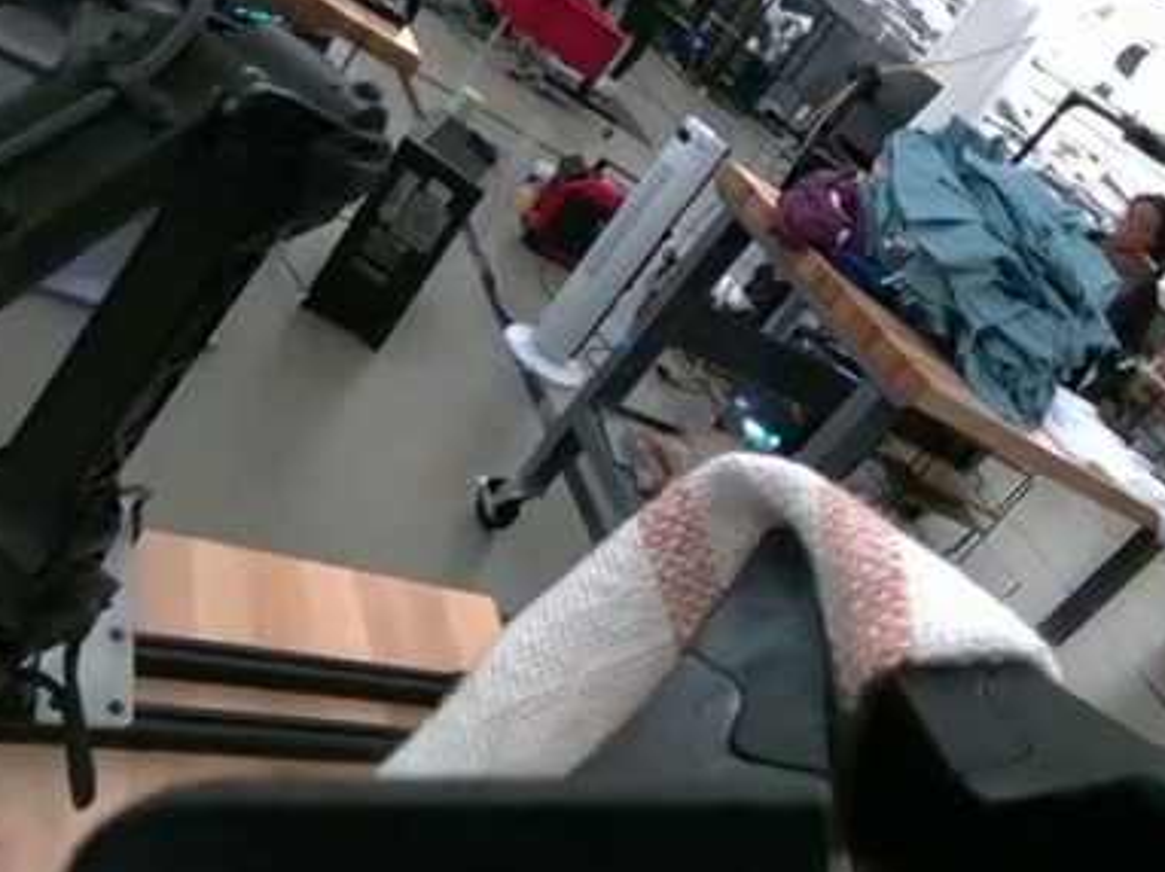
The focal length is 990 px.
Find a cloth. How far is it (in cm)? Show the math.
Pixel: (1004, 278)
Edge pixels: (881, 154), (1086, 359)
Apparent size = √((1086 − 881)² + (359 − 154)²) = 290 px
Actual size ≈ 55.6 cm
Distance from the camera = focal length × actual size / apparent size = 990 × 55.6 / 290 = 189.8 cm
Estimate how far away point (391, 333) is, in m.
2.736
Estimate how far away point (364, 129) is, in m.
0.439
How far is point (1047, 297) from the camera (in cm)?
180.9
